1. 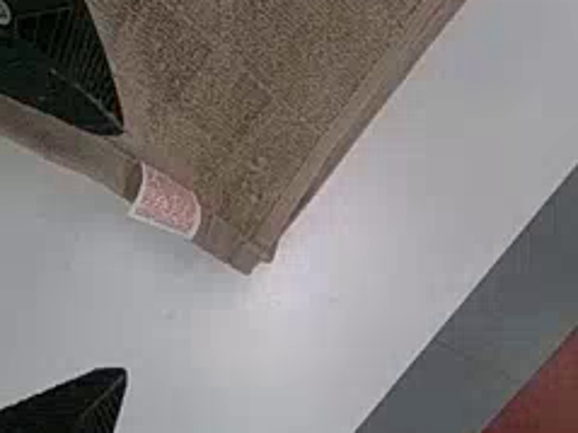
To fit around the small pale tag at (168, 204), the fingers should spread 1.9 centimetres.
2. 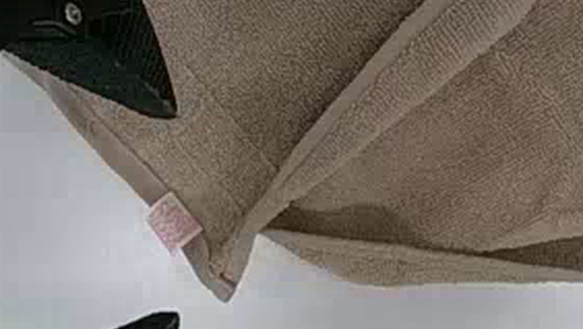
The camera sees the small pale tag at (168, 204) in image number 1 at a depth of 20.2 centimetres.
